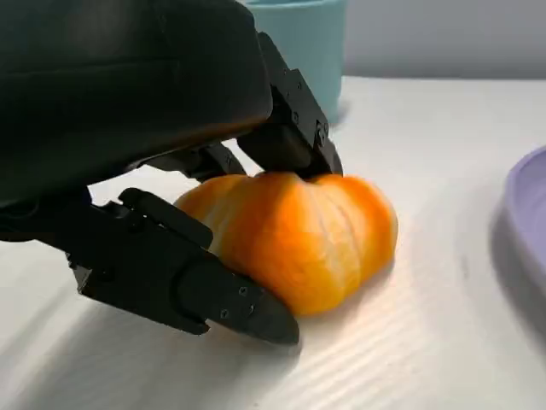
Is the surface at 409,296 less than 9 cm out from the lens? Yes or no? No
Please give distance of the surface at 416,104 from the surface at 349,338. Roughly 0.264 m in a straight line.
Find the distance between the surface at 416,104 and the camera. I'd estimate 0.324 m.
